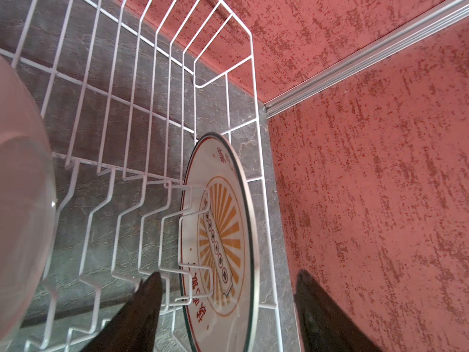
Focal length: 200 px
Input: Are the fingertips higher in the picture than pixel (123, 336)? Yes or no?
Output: Yes
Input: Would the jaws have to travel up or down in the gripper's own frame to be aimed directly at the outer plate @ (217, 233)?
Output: down
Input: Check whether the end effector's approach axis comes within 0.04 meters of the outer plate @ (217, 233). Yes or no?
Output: No
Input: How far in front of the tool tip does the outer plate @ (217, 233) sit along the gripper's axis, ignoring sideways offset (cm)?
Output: 9.0
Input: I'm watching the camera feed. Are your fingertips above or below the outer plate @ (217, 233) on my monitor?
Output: Below
